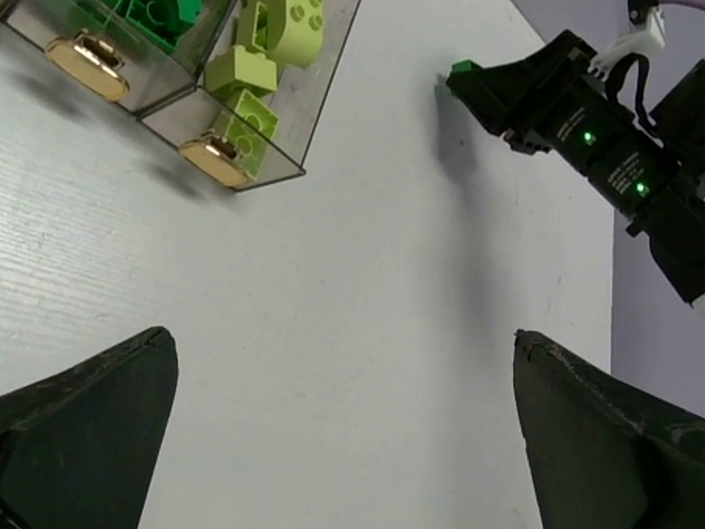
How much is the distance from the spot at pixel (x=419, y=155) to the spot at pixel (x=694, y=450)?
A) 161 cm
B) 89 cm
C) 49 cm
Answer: C) 49 cm
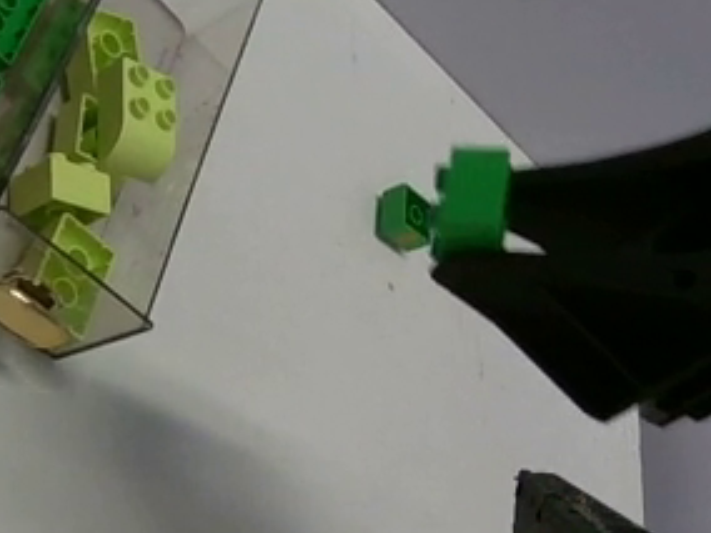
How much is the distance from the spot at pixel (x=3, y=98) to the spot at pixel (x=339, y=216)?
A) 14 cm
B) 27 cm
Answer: B) 27 cm
